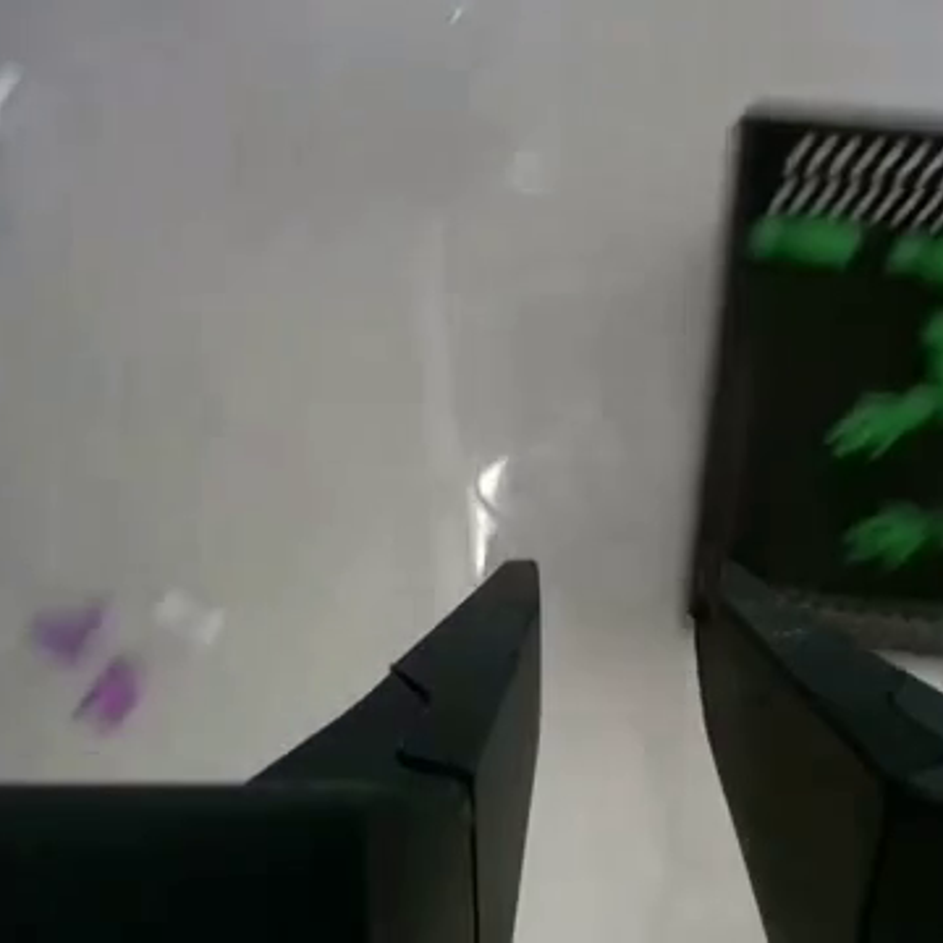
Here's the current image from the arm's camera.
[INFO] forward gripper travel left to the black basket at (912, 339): 19.1 centimeters
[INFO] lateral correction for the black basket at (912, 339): right
